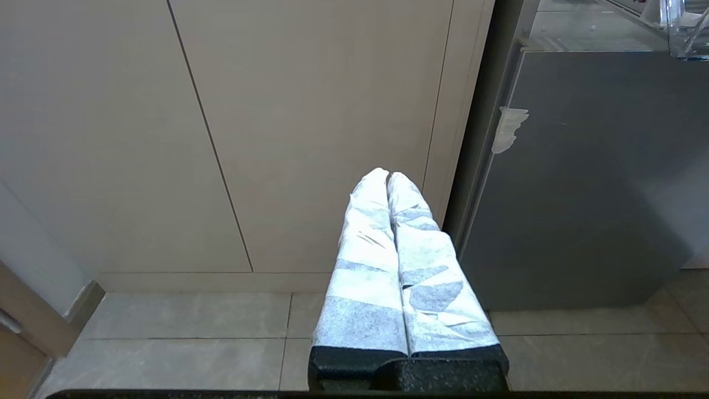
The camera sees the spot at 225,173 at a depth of 31.0in.
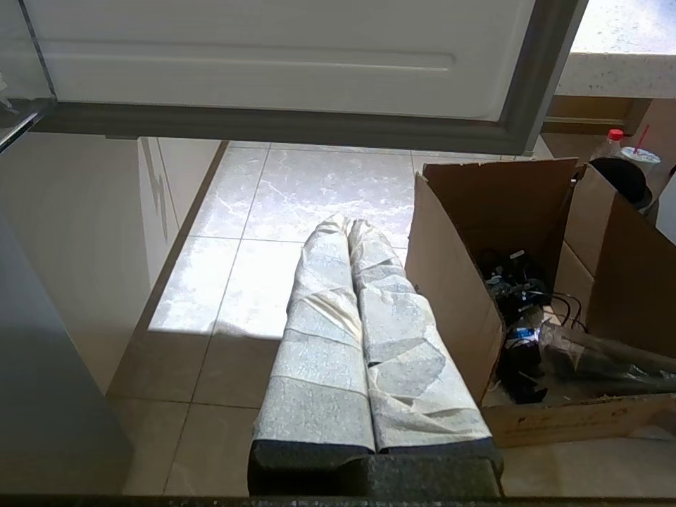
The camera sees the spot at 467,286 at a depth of 34.7in.
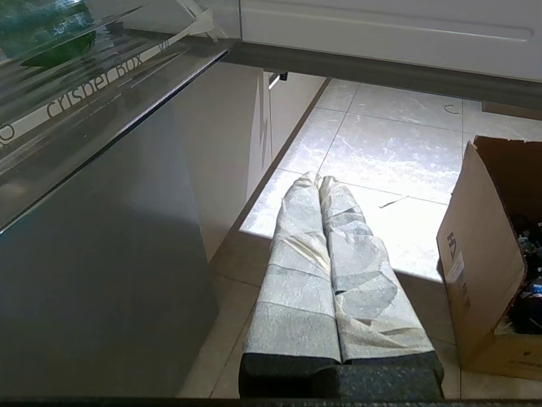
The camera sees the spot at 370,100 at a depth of 88.8in.
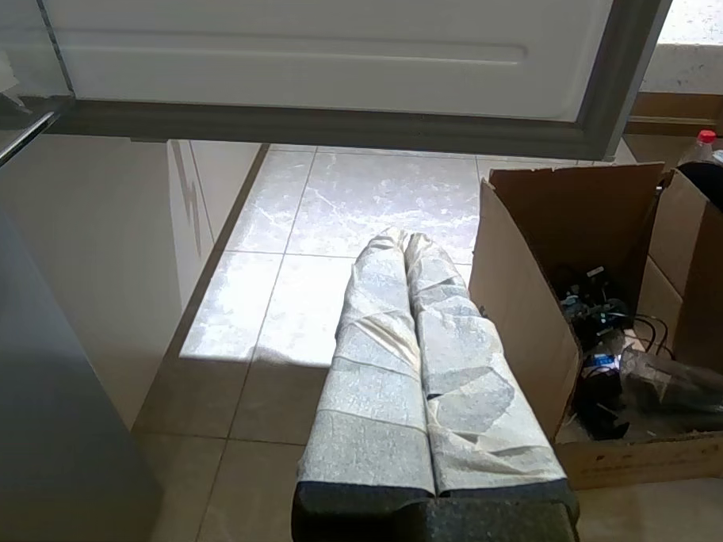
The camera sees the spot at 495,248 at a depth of 41.0in.
